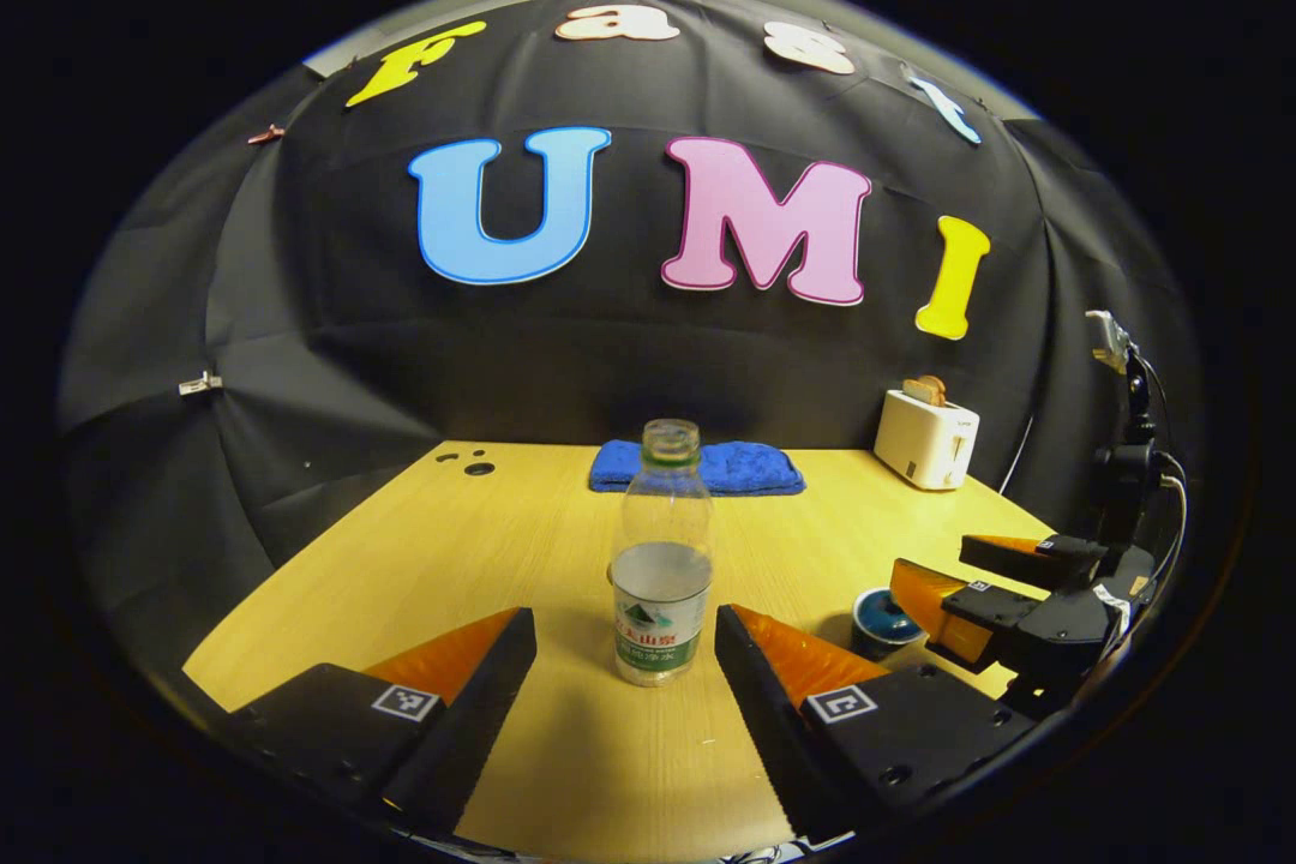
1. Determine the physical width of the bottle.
55 millimeters or so.
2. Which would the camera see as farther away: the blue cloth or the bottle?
the blue cloth
